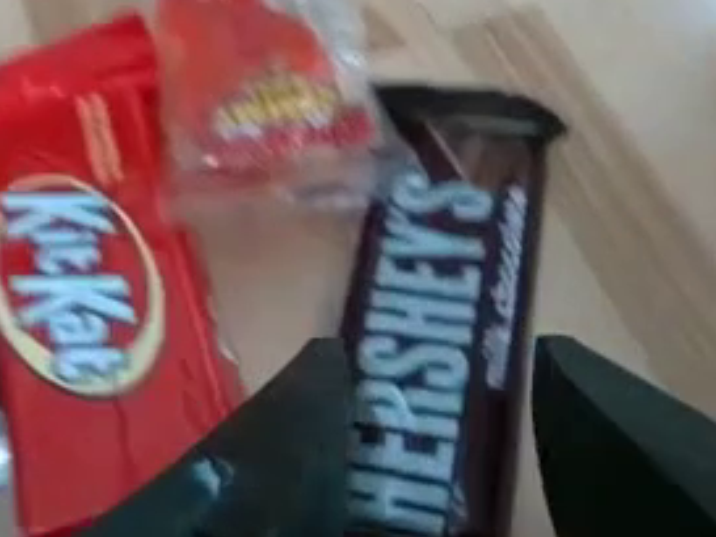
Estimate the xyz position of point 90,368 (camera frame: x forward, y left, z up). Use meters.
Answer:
(0.116, 0.036, -0.013)

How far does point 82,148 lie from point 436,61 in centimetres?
6.3

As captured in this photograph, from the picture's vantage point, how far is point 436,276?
122mm

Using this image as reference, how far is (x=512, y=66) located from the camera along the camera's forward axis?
5.98 inches

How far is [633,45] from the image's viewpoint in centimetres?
15.4

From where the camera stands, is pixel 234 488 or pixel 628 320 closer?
pixel 234 488

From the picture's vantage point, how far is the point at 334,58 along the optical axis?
0.141 meters

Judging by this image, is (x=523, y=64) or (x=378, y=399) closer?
(x=378, y=399)

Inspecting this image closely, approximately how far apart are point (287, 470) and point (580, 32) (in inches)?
4.49

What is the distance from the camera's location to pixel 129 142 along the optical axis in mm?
133

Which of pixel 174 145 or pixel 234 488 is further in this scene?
pixel 174 145

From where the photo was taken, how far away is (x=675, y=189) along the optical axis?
0.139m

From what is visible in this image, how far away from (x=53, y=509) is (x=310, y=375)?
0.134 feet

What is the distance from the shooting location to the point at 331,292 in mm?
131

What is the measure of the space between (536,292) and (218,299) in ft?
0.158

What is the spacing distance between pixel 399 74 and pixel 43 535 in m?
0.093

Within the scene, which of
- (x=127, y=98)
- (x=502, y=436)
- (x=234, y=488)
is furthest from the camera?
(x=127, y=98)

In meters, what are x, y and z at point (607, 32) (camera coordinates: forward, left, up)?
(0.156, -0.046, 0.044)

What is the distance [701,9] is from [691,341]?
70 millimetres

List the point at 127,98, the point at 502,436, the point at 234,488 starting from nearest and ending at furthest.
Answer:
the point at 234,488, the point at 502,436, the point at 127,98

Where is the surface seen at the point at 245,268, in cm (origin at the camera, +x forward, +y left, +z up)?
(13.3, 1.7, 0.0)

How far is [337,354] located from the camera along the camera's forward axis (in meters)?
0.098

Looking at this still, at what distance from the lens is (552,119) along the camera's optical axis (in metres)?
0.141
